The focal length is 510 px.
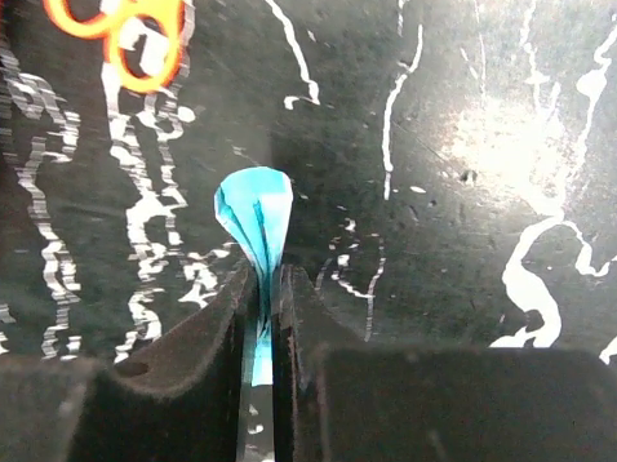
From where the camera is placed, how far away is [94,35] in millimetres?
156

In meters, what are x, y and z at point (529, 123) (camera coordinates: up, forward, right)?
(0.032, 0.152, 0.066)

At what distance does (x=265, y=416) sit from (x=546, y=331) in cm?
11.7

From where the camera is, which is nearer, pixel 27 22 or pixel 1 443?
pixel 1 443

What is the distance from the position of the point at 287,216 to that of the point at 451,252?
0.06 metres

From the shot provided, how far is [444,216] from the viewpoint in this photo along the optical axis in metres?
0.17

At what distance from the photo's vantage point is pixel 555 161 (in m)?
0.16

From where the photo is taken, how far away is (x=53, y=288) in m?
0.20

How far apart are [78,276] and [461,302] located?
0.15 metres

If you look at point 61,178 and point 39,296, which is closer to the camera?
point 61,178

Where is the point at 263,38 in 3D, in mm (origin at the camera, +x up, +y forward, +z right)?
(58, 151, -13)

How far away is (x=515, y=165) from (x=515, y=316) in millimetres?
56

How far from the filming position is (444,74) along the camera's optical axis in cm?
14.9

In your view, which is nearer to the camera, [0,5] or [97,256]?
[0,5]

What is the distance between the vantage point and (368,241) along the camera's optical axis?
0.18m

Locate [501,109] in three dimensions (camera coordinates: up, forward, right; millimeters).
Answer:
(36, 151, 57)

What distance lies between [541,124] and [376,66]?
5.2 cm

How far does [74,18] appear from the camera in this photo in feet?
0.51

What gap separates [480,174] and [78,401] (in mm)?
146

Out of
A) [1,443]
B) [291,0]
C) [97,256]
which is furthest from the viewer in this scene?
[97,256]

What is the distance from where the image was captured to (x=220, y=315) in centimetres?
10.2

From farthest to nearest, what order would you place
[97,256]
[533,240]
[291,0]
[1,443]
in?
[97,256] > [533,240] > [291,0] > [1,443]

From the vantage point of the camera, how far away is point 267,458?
231 mm
